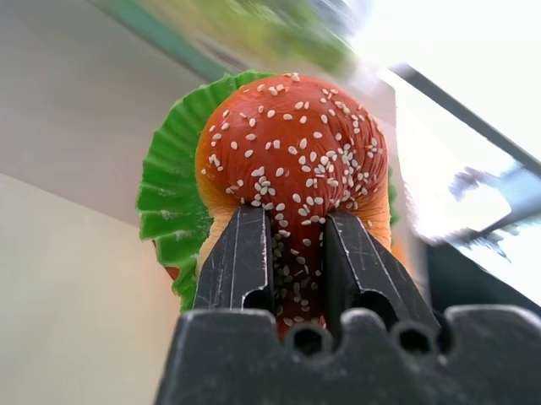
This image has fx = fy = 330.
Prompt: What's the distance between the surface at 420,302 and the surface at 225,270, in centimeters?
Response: Around 3.8 cm

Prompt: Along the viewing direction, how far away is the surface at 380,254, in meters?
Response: Around 0.072 m

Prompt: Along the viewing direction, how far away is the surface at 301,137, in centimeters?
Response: Around 8.7 cm

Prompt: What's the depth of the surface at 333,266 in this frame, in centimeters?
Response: Around 7.7 cm

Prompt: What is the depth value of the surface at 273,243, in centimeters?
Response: Around 8.7 cm

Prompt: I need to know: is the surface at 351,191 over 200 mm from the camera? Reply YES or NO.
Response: NO

